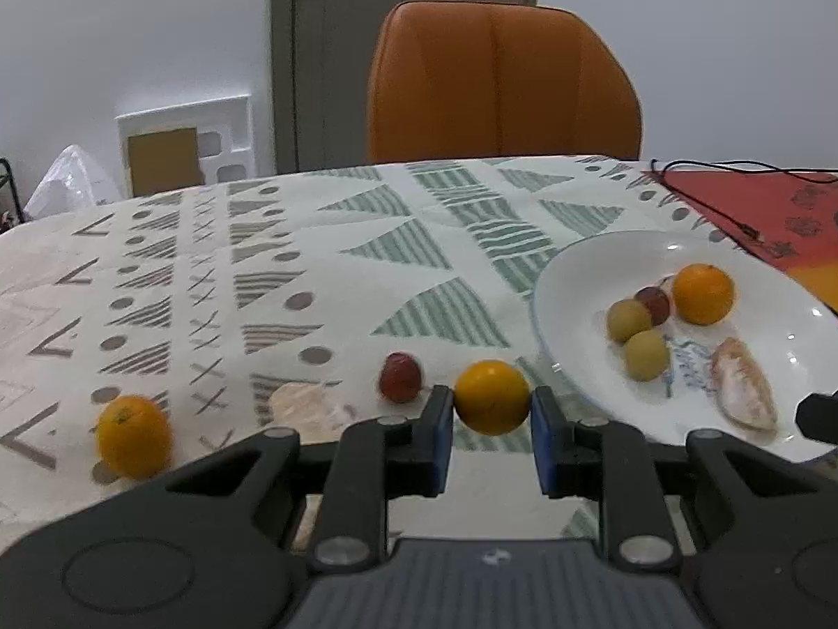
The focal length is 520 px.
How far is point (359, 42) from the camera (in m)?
1.486
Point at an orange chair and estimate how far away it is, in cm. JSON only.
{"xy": [500, 83], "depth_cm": 79.5}
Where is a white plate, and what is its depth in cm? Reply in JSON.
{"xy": [815, 327], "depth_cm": 29.0}
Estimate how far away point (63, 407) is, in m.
0.200
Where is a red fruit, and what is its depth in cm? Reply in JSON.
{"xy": [400, 376], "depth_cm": 24.7}
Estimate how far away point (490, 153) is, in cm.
81.5
